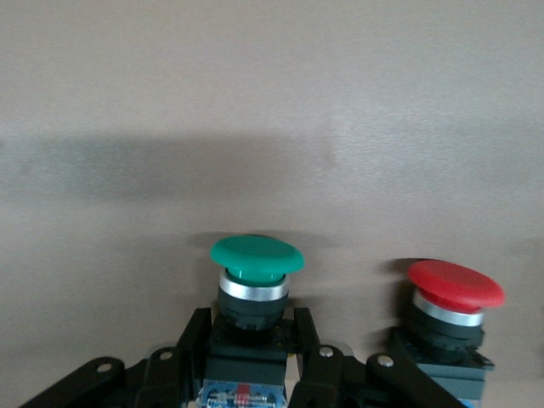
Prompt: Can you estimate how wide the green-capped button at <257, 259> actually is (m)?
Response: About 0.036m.

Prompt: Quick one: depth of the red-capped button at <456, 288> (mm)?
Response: 134mm, roughly.

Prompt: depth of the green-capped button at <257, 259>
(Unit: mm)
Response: Around 128mm.

